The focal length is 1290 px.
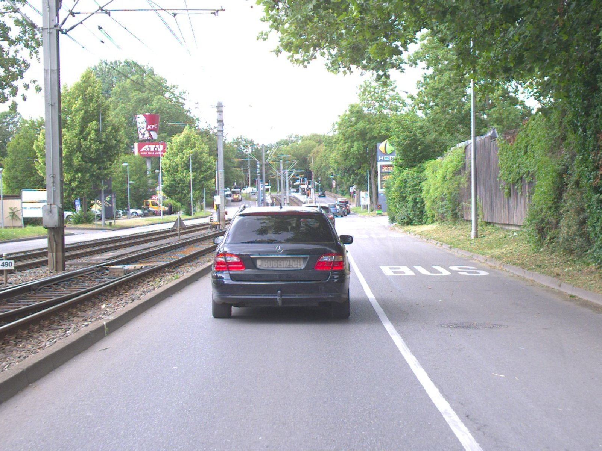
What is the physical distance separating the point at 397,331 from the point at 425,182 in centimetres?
5434

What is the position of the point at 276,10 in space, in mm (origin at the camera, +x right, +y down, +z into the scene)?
(-402, -3493, 21080)

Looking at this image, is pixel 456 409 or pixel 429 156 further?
pixel 429 156

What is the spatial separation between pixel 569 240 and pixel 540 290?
6344 mm

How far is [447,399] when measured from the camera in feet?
33.3

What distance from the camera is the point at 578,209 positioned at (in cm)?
2634

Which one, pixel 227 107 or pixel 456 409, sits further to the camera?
pixel 227 107

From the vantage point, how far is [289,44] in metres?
25.2

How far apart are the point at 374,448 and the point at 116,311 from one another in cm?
975

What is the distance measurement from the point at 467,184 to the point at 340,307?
38.1 metres

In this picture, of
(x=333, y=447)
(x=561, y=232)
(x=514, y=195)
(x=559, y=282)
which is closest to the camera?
(x=333, y=447)

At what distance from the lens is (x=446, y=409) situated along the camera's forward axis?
31.6 feet

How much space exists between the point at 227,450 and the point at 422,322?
870 centimetres

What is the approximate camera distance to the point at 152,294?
2016 centimetres

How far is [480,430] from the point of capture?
28.6 feet

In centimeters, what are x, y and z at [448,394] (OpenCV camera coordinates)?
(120, 137, 1047)

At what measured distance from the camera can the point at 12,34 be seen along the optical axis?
177 feet

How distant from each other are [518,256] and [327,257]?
16.2m

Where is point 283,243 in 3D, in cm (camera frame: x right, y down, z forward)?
(-21, 22, 1537)

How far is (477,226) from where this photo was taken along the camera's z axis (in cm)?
5018

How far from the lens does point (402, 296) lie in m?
21.3

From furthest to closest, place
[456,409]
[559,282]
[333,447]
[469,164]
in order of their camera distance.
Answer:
[469,164]
[559,282]
[456,409]
[333,447]

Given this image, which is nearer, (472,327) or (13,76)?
(472,327)
